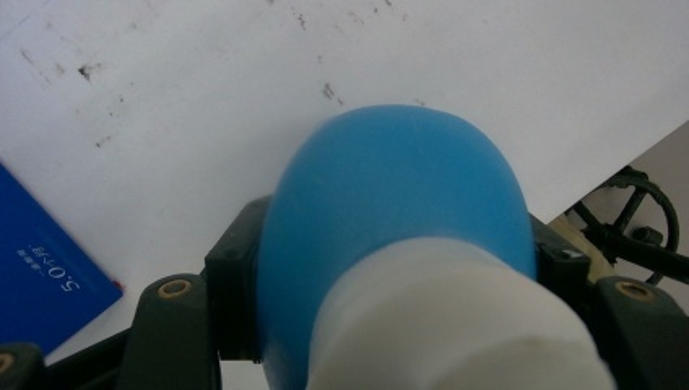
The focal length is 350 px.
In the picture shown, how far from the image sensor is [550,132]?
23.7 cm

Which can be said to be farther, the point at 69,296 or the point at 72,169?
the point at 72,169

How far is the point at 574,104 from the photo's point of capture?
235 millimetres

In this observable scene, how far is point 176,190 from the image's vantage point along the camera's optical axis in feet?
0.733

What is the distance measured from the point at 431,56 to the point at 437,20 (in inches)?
0.85

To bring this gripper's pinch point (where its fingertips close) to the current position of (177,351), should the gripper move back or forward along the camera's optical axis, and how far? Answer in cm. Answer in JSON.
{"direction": "back", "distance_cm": 5.9}

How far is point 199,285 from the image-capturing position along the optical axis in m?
0.071

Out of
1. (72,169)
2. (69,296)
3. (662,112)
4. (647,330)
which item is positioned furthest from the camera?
(662,112)

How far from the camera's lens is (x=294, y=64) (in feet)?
0.711

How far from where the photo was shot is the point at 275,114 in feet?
0.724

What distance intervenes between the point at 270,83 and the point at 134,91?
82 millimetres

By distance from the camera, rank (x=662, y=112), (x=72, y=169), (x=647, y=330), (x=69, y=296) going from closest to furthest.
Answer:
(x=647, y=330) < (x=69, y=296) < (x=72, y=169) < (x=662, y=112)

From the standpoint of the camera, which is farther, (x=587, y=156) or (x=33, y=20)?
(x=587, y=156)

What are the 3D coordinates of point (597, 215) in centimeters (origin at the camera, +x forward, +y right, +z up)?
(91.3, 65.8, -5.1)

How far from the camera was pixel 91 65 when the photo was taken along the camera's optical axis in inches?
8.17

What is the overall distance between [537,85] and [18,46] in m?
0.316

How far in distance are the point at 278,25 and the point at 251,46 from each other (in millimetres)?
21

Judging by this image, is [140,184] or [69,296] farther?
[140,184]

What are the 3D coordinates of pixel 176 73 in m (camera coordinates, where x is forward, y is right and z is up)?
(0.212, -0.102, 0.074)

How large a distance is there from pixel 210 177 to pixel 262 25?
9.9cm

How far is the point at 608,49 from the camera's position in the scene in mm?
230

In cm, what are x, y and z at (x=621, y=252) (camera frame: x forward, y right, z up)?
(79.0, 62.5, -12.9)

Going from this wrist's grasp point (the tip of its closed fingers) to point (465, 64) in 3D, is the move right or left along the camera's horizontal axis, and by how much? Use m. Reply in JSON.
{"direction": "right", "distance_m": 0.068}

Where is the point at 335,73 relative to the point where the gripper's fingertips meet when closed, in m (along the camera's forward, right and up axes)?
(0.106, -0.015, 0.083)

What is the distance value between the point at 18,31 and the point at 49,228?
11.5 centimetres

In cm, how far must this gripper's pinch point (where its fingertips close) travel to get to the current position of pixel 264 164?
13.0

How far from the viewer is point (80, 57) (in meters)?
0.206
